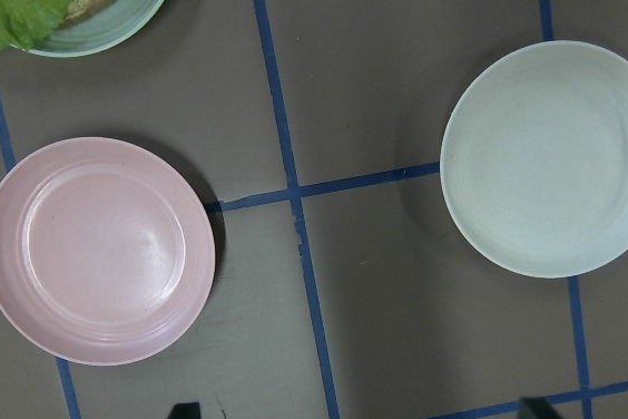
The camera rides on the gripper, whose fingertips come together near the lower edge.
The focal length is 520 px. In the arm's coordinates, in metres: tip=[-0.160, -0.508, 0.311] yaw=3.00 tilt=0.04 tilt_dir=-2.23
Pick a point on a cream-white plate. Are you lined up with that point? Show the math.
Cream-white plate: pixel (555, 159)
Going straight down, the gripper lands at: (325, 262)
Gap right in the picture ≈ 0.207 m
Gap up in the picture ≈ 0.089 m
Picture right, in the arm's axes = (cos(yaw), sin(yaw)) = (cos(3.00), sin(3.00)) = (-0.990, 0.141)
Picture up, in the arm's axes = (-sin(yaw), cos(yaw)) = (-0.141, -0.990)
Move = gap right × picture right + gap up × picture up = 0.207 × (-0.990, 0.141) + 0.089 × (-0.141, -0.990) = (-0.217, -0.059) m
New position = tip + move = (-0.160, -0.508) + (-0.217, -0.059) = (-0.377, -0.567) m
Length of the move = √((-0.217)² + (-0.059)²) = 0.225 m
Lined up (within 0.02 m)? 0.225 ≥ 0.02, so no
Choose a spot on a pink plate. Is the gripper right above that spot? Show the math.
Pink plate: pixel (97, 250)
Going straight down, the gripper lands at: (325, 262)
Gap right in the picture ≈ -0.208 m
Gap up in the picture ≈ 0.016 m
Picture right, in the arm's axes = (cos(yaw), sin(yaw)) = (cos(3.00), sin(3.00)) = (-0.990, 0.141)
Picture up, in the arm's axes = (-sin(yaw), cos(yaw)) = (-0.141, -0.990)
Move = gap right × picture right + gap up × picture up = -0.208 × (-0.990, 0.141) + 0.016 × (-0.141, -0.990) = (0.204, -0.045) m
New position = tip + move = (-0.160, -0.508) + (0.204, -0.045) = (0.044, -0.553) m
Length of the move = √(0.204² + (-0.045)²) = 0.209 m
Lined up (within 0.02 m)? 0.209 ≥ 0.02, so no
